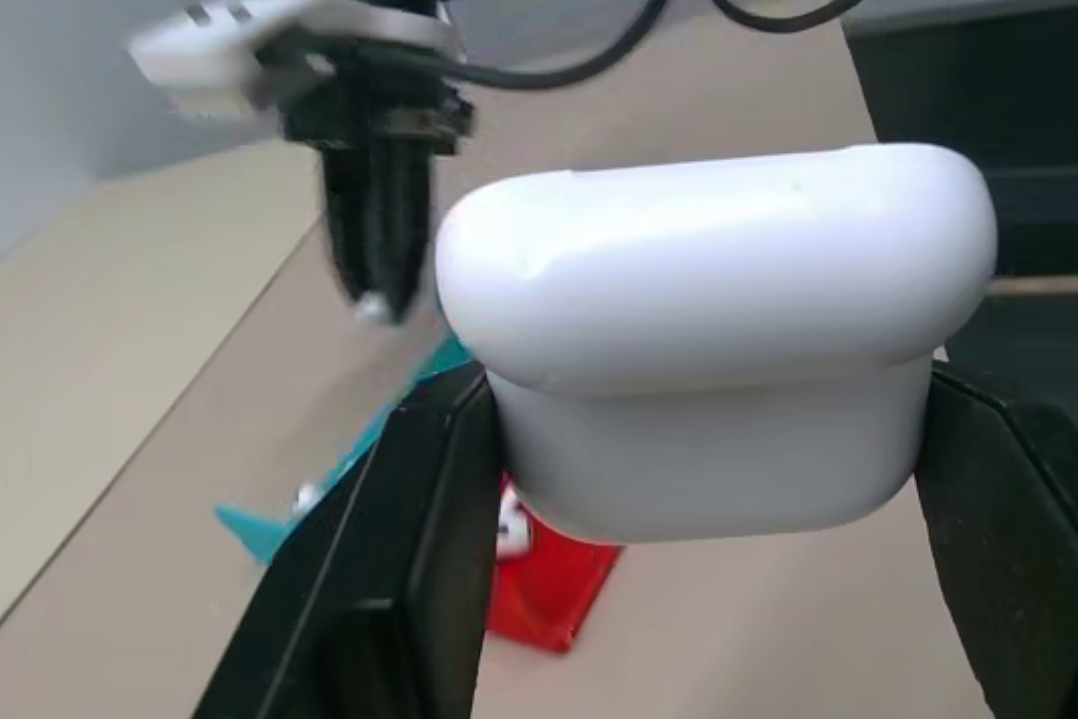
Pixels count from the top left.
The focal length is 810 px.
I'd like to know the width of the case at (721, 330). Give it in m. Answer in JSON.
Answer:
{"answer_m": 0.045}
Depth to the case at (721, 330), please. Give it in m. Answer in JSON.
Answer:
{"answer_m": 0.073}
